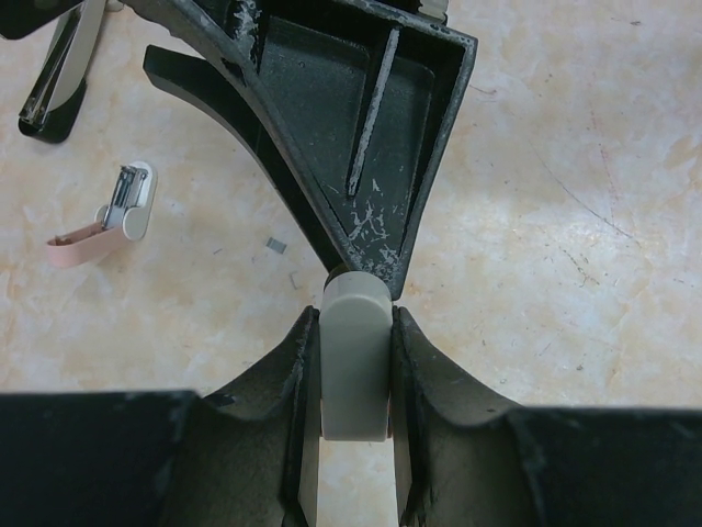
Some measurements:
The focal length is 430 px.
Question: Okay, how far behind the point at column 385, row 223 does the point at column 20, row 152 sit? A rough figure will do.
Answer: ~0.24m.

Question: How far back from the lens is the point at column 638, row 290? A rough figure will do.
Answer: ~0.29m.

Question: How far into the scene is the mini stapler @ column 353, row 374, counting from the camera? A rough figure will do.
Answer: ~0.13m.

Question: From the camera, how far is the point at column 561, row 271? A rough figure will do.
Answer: ~0.30m.

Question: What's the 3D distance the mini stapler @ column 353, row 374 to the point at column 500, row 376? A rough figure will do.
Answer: ~0.20m.

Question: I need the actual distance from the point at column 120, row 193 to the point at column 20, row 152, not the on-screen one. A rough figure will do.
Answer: ~0.13m.

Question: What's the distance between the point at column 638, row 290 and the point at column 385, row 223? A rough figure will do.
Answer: ~0.24m.

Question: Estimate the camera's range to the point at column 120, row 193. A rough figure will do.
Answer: ~0.33m.

